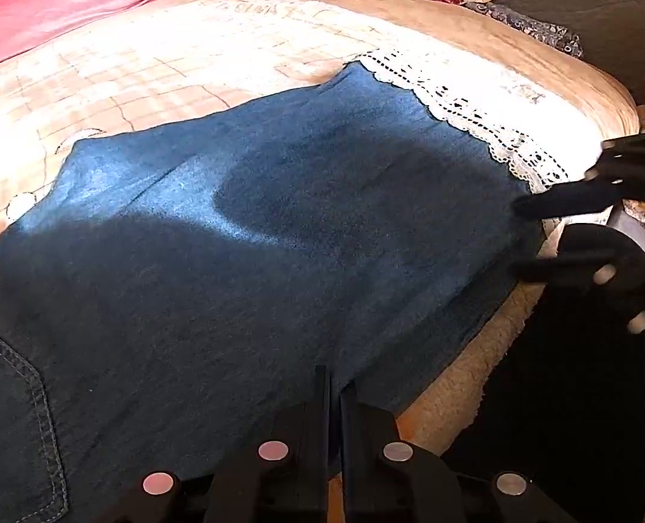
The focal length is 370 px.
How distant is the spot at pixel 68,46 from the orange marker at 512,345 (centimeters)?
no orange marker in view

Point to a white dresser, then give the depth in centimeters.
not found

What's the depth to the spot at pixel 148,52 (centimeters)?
35.8 centimetres

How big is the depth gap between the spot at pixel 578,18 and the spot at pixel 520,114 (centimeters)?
48.3 centimetres

